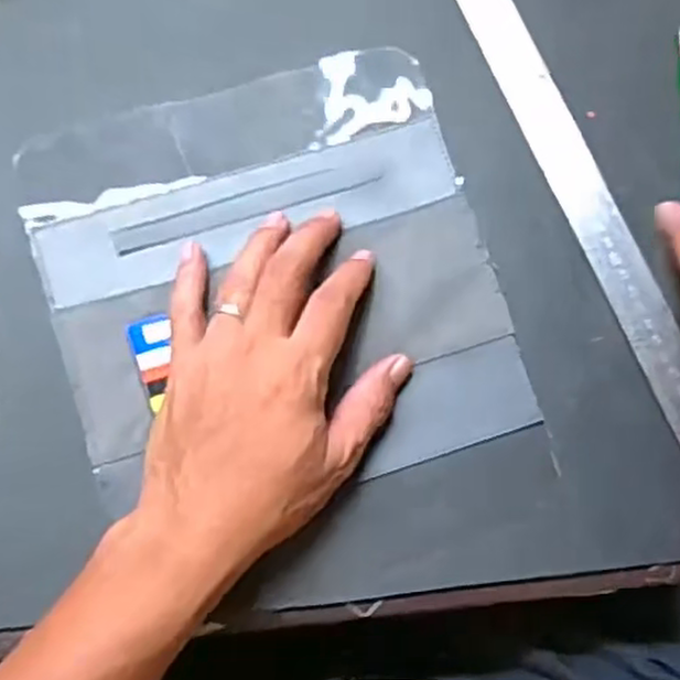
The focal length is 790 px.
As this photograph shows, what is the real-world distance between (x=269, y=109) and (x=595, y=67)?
0.183 metres

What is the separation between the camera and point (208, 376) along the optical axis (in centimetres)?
36.4

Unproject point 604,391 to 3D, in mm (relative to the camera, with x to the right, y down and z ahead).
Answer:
(141, 28, 399)

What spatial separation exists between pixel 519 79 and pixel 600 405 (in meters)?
0.187

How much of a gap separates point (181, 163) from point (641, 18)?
271 millimetres

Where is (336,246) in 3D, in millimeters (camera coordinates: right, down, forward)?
(2, -47, 420)

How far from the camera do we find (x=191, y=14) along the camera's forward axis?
465mm

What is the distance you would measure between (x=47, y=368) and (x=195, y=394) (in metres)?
0.090

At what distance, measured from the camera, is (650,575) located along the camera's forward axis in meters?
0.377

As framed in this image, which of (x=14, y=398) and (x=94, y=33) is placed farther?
(x=94, y=33)

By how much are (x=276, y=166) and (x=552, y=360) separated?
6.96 inches

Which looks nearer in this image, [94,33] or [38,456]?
[38,456]

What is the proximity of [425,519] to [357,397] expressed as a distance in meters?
0.075

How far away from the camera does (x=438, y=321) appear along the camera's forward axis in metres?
0.411

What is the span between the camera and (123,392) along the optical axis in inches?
16.11

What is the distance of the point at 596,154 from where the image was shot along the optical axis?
432 mm

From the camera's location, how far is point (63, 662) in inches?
12.66

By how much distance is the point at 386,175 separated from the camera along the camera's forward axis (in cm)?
42.6

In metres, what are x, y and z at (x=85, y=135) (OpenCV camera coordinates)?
(-0.128, -0.104, 0.449)

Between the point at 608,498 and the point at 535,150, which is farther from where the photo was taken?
the point at 535,150

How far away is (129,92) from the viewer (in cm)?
45.6
